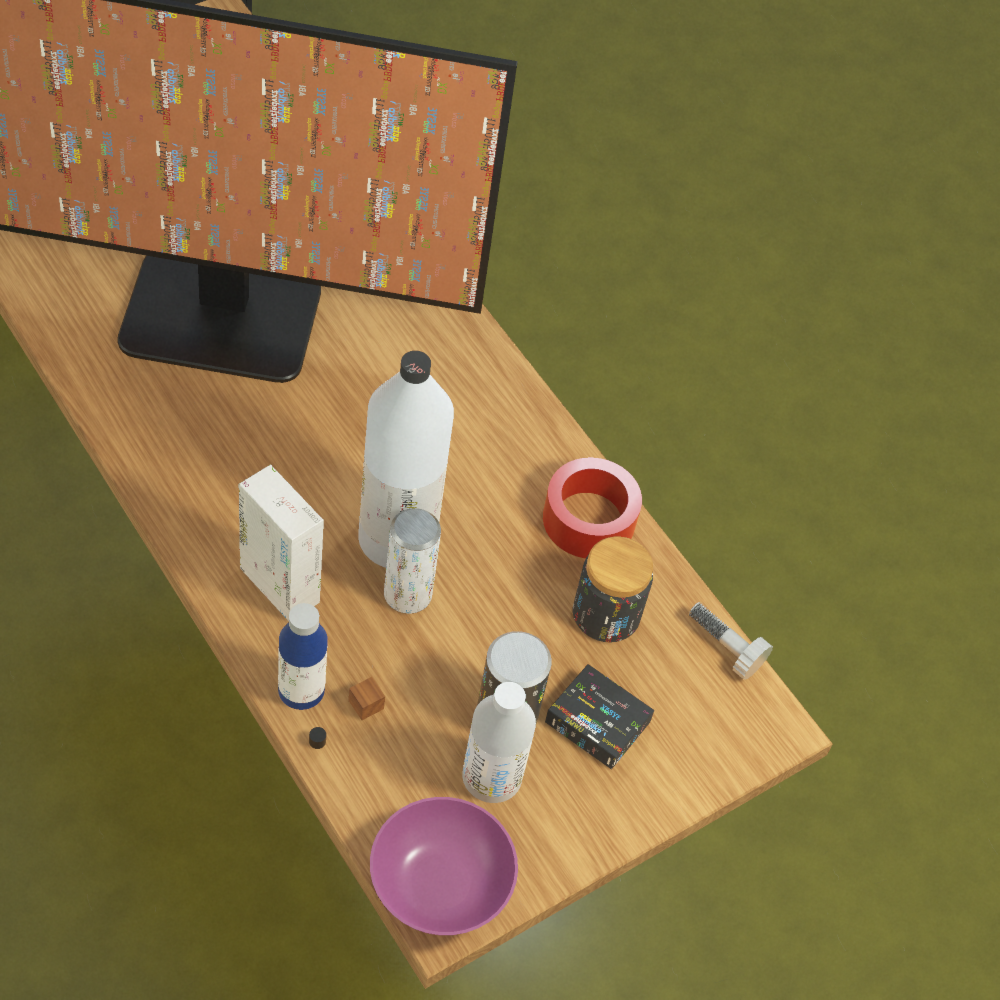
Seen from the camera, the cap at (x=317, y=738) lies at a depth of 196 centimeters.
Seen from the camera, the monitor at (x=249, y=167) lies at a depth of 207 centimeters.
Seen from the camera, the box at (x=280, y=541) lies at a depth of 195 centimeters.
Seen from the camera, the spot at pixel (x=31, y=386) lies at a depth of 315 centimeters.
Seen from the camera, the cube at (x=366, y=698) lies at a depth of 198 centimeters.
